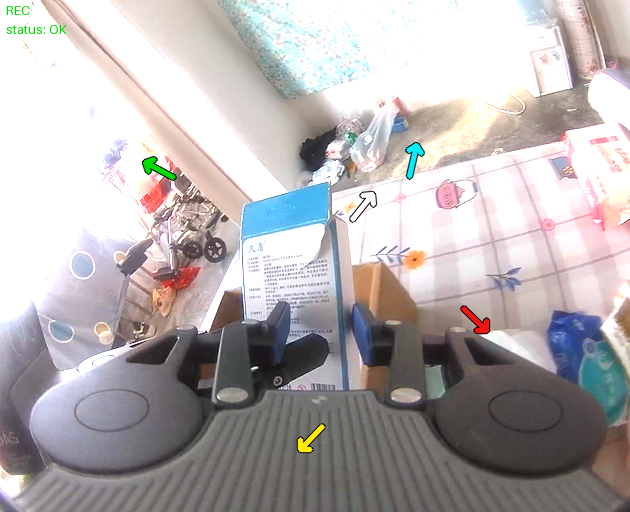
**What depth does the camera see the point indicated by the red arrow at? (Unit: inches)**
approximately 11.9 inches

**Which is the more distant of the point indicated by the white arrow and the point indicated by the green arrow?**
the point indicated by the green arrow

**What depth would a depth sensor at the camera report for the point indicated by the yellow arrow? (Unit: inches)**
approximately 1.7 inches

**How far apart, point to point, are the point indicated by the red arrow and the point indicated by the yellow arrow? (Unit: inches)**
approximately 13.3 inches

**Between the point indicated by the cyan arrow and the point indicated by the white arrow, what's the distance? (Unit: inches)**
approximately 40.7 inches

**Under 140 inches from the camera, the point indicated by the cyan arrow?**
yes

